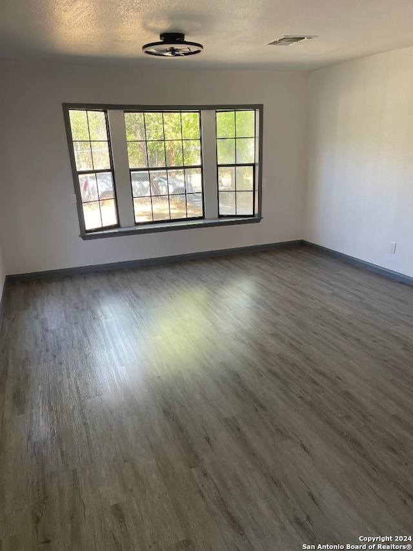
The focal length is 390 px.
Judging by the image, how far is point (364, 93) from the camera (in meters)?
4.88

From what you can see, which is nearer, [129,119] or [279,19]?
[279,19]

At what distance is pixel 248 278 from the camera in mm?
5070

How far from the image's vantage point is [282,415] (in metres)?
2.47

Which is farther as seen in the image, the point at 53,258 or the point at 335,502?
the point at 53,258

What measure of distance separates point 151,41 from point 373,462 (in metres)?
3.75

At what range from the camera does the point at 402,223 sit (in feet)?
15.1

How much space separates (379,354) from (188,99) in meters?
4.15

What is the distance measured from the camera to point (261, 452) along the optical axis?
2.18 meters

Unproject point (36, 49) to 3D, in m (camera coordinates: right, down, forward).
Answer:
(-1.70, -2.26, 3.85)

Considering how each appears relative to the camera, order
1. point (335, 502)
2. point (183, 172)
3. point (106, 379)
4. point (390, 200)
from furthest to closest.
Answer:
point (183, 172)
point (390, 200)
point (106, 379)
point (335, 502)

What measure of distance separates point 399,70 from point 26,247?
4997 mm

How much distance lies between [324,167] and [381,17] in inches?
109

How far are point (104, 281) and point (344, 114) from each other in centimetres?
397

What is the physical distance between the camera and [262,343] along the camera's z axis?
11.1 feet

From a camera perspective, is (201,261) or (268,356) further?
(201,261)

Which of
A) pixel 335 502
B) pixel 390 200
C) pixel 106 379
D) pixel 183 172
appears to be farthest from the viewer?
pixel 183 172

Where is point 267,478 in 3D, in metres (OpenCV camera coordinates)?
(0.32, 1.06, 2.01)

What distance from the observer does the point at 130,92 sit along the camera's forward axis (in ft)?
16.6

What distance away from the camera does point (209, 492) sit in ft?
6.38

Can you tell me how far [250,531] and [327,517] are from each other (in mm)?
370

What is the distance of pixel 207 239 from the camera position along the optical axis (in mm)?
6020

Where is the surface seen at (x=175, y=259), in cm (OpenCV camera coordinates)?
(-48, -24, 590)
